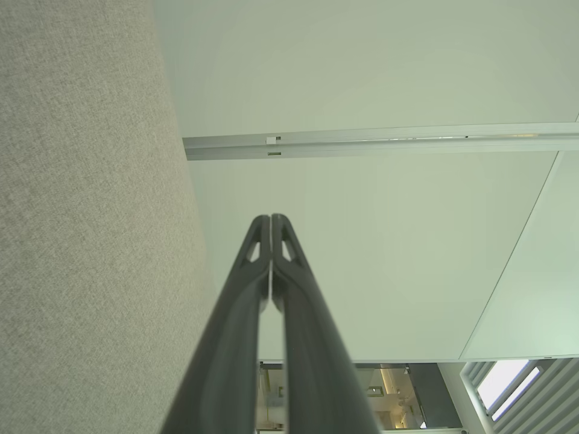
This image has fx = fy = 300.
Question: Where along the depth axis is the point at (67, 173), counting from the camera (centimeters)? Don't use digits.
Answer: Eighteen centimetres.

Question: So how far away from us is the point at (239, 125) in this picture (centimeters)? Don't use digits.
Answer: Seventy-two centimetres.

Question: How far is the point at (457, 83) from where the picture was taken (centimeters)? Don't use digits.
Answer: Sixty-nine centimetres.

Question: Which is farther from the spot the photo was taken from, the point at (96, 150) or the point at (478, 196)?
Answer: The point at (478, 196).

Question: Would you say the point at (461, 344) or the point at (37, 214) is farther from the camera?
Answer: The point at (461, 344).

Question: What's the length of the vector from the point at (96, 150) to the point at (478, 196) (centimeters)? Don't use digits.
Answer: Ninety-four centimetres.

